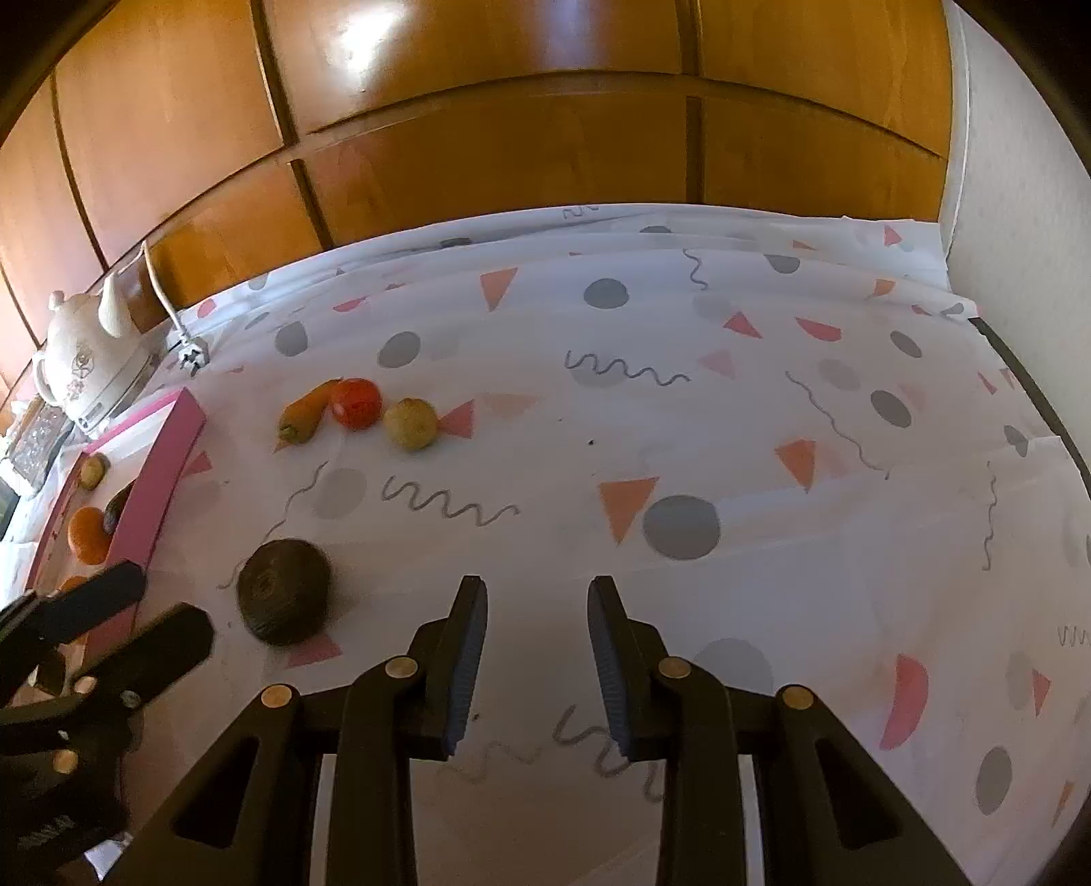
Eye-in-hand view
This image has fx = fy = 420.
What's the camera depth reading for the small tan-yellow fruit located at column 410, row 422 in m? A rough figure will do. Digits only.
=> 0.19
what depth is the small carrot at
I need it in m. A rough figure will do. Digits only.
=> 0.21
Estimate how far from the lens the dark round fruit located at column 286, row 576 is. I need it in m. A rough figure will do. Digits only.
=> 0.13
With the gripper opened to 0.04 m, will the small tan-yellow fruit located at column 410, row 422 fit between the fingers? Answer yes or no.
=> Yes.
